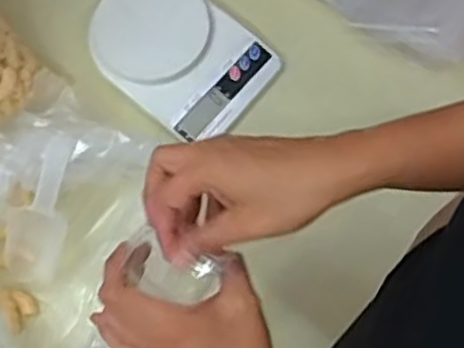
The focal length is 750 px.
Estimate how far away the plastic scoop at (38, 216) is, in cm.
69.6
